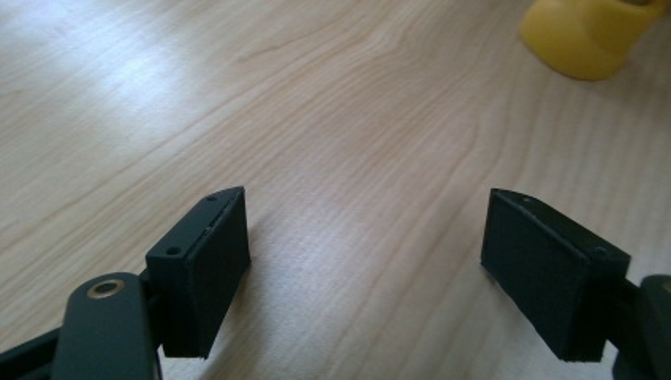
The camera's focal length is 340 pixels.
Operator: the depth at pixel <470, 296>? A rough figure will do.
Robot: 101 millimetres.
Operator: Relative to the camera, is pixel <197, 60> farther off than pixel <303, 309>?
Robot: Yes.
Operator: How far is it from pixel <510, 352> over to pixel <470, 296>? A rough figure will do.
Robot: 17 millimetres.
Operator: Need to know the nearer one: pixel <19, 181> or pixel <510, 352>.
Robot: Pixel <510, 352>.
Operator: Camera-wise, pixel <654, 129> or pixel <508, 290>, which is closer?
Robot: Pixel <508, 290>.
